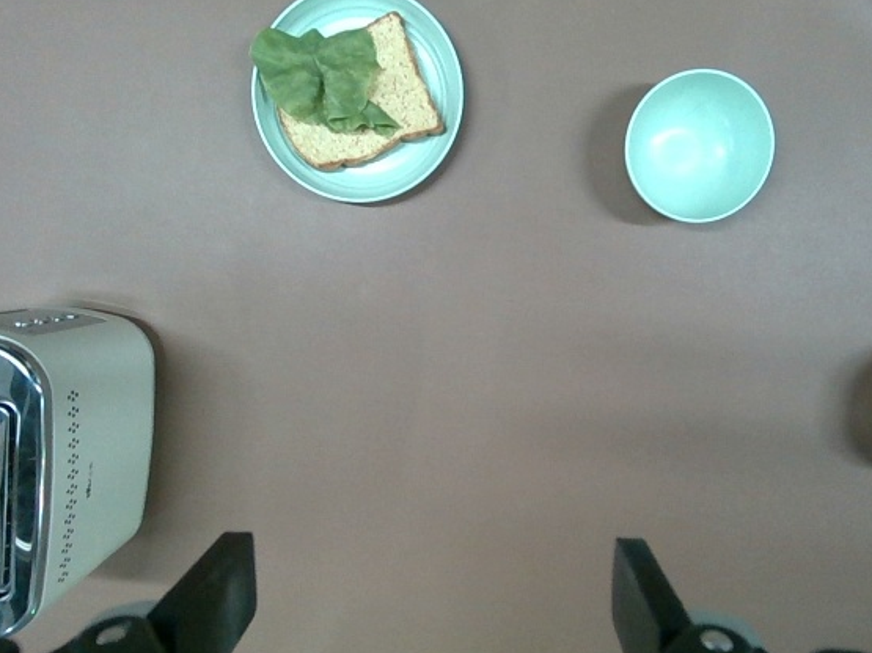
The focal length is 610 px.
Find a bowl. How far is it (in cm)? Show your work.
Position in the image: (699, 137)
Edges: (699, 69), (699, 222)
Apparent span = 222 - 69 = 153 px
Physical span ≈ 13.8 cm
Depth = focal length · physical span / apparent span = 610 · 13.8 / 153 = 55.0 cm
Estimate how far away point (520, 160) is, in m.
0.605
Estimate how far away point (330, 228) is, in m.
0.614
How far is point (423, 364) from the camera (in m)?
0.632
